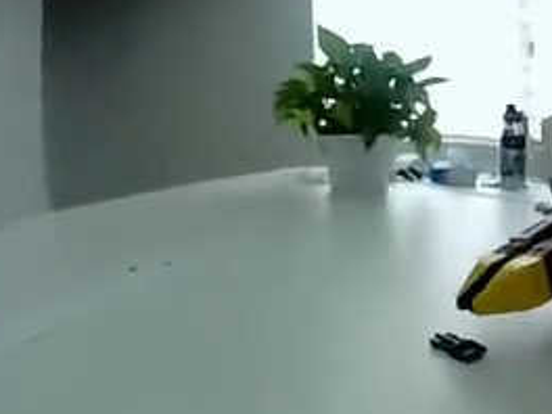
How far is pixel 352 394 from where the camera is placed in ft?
0.646

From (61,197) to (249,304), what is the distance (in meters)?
3.149

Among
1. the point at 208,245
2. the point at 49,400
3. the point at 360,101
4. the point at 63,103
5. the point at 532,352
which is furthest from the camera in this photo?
the point at 63,103

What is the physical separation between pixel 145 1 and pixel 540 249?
114.52 inches

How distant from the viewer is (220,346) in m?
0.253

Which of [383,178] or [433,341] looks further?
[383,178]

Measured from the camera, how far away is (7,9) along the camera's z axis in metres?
2.201

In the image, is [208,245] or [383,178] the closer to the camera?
[208,245]

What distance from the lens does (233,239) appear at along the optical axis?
53.0 centimetres

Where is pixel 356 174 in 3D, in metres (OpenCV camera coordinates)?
(0.167, -0.070, 0.919)

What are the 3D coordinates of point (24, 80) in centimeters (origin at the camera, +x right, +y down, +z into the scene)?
(-155.8, -85.7, 239.3)

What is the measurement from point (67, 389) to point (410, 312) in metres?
0.227

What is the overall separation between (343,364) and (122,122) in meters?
2.810

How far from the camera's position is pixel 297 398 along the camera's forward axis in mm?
197

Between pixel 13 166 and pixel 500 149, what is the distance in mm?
2547

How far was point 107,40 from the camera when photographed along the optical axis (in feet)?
8.932

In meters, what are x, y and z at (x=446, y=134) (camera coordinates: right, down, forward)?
(0.881, -0.399, 2.183)

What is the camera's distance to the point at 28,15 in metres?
2.354

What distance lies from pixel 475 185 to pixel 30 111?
2530 millimetres

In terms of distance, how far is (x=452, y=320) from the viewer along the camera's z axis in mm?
277

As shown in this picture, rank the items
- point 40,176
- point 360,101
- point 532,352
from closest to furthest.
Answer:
point 532,352
point 360,101
point 40,176

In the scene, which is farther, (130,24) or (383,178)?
(130,24)

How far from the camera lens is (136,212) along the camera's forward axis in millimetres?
784
